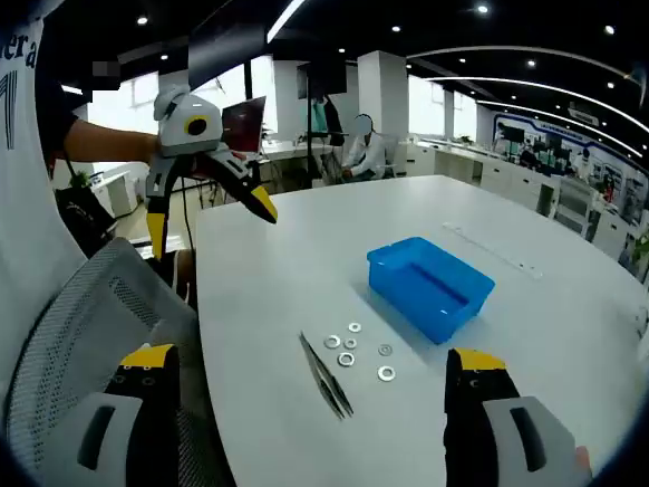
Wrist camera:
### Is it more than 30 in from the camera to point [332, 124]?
yes

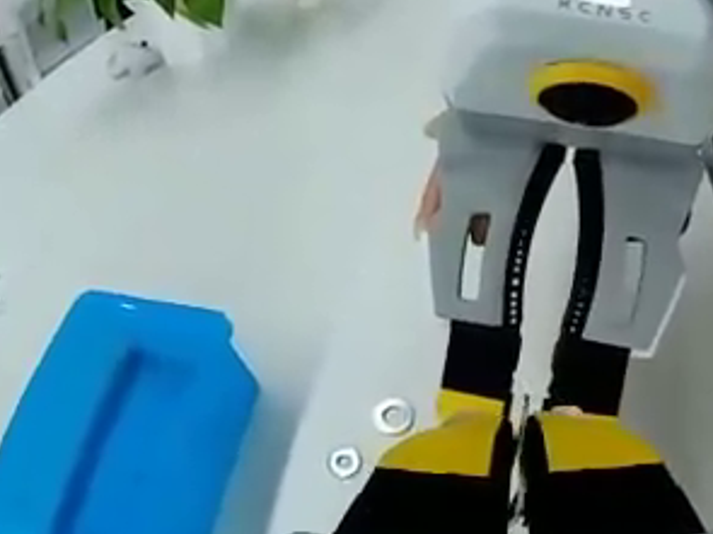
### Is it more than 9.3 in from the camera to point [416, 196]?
yes

